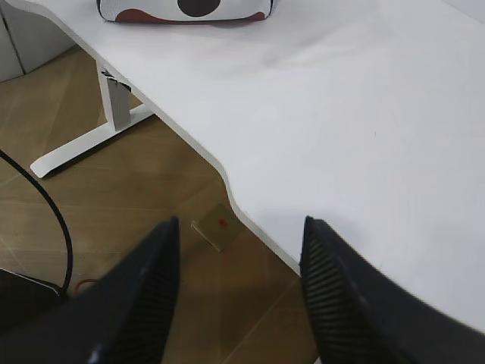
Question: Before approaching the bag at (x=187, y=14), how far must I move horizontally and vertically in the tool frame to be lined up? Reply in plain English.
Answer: To center the bag at (x=187, y=14) on the tool axis, the gripper moves 60 millimeters to the left and 53 millimeters up.

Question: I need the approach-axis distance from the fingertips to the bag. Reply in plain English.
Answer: Measured along the approach axis, the fingertips are short of the bag by 424 millimeters.

